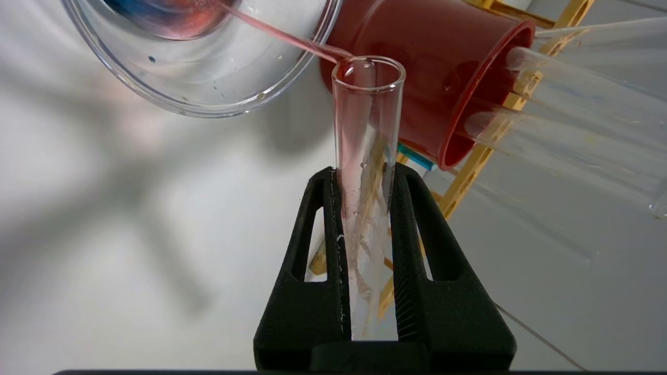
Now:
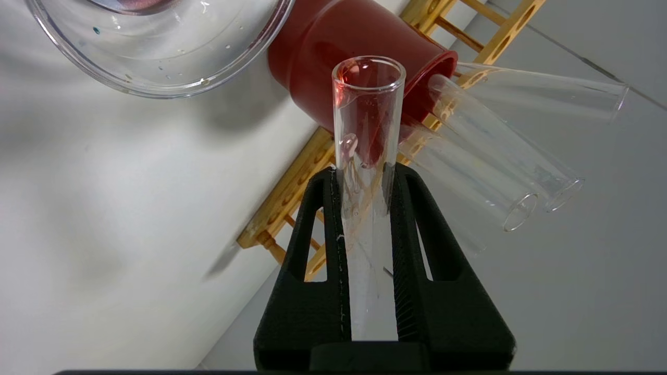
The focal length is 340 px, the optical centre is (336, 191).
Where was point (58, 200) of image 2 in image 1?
[137, 234]
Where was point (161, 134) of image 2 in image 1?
[225, 161]
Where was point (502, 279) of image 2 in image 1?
[614, 288]
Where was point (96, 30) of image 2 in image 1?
[151, 59]
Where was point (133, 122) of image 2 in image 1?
[198, 151]
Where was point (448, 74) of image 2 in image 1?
[528, 45]
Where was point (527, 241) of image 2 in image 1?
[641, 239]
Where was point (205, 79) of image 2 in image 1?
[261, 93]
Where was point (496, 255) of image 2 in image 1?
[601, 259]
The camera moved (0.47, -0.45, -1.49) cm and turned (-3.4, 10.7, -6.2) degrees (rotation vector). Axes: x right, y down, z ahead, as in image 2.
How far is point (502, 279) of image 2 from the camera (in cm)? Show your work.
Match in image 1: (614, 288)
Lens distortion: small
Without the rotation = (614, 288) rotated by (3.4, -10.7, 6.2) degrees = (509, 279)
Parallax in x = 509 - 502 = 7 px, too small to triangulate
Depth: about 47.8 cm
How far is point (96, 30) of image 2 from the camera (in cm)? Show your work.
Match in image 1: (151, 59)
Lens distortion: small
Without the rotation = (151, 59) rotated by (3.4, -10.7, 6.2) degrees = (71, -11)
Parallax in y = -11 - 30 = -41 px
Pixels from centre = -11 - 191 = -202 px
Depth = (focal length * move down - pixels from centre * move ahead) / parallax = (340 * (-0.45) - (-202) * (-1.49)) / (-41) = (-153 - 300.98) / (-41) = -453.98 / (-41) = 11.1 cm
